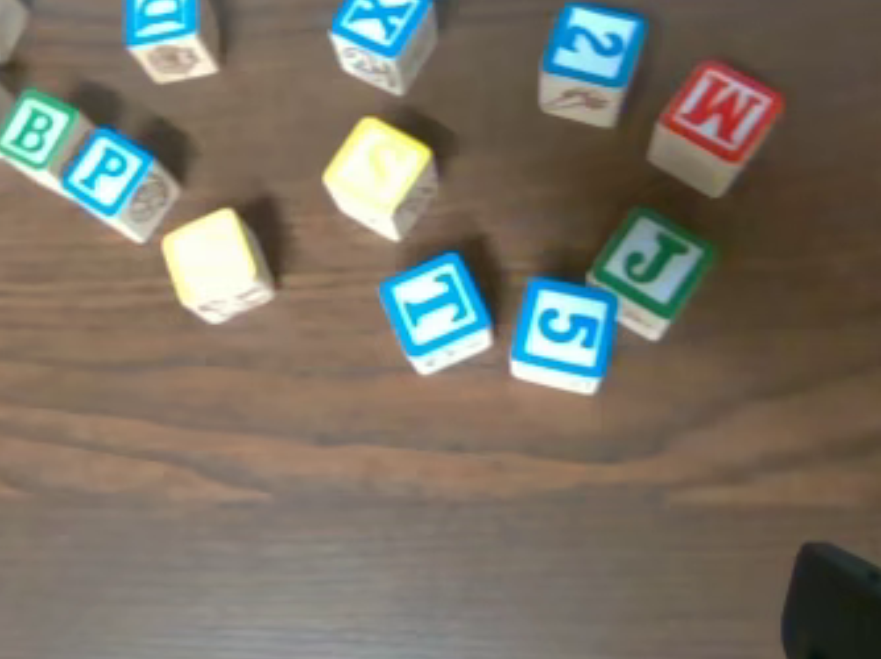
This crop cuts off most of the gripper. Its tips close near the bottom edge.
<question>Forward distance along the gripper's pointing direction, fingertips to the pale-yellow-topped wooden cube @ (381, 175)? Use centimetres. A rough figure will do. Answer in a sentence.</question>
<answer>The axial distance from the jaws to the pale-yellow-topped wooden cube @ (381, 175) is 23 centimetres.</answer>
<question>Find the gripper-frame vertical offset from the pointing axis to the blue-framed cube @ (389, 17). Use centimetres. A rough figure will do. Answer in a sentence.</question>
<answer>The up/down move of the end effector in its own frame that lines it up with the blue-framed cube @ (389, 17) is 4 centimetres up.</answer>
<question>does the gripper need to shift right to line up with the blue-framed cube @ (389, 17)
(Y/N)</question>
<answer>Y</answer>
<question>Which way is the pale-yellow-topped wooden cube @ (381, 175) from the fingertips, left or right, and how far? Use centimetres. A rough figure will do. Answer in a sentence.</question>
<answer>Measured sideways from the fingers, the position of the pale-yellow-topped wooden cube @ (381, 175) is 2 centimetres right.</answer>
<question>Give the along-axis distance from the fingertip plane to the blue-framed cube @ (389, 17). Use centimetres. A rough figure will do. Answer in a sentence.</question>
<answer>The approach depth from the fingertips to the blue-framed cube @ (389, 17) is about 27 centimetres.</answer>
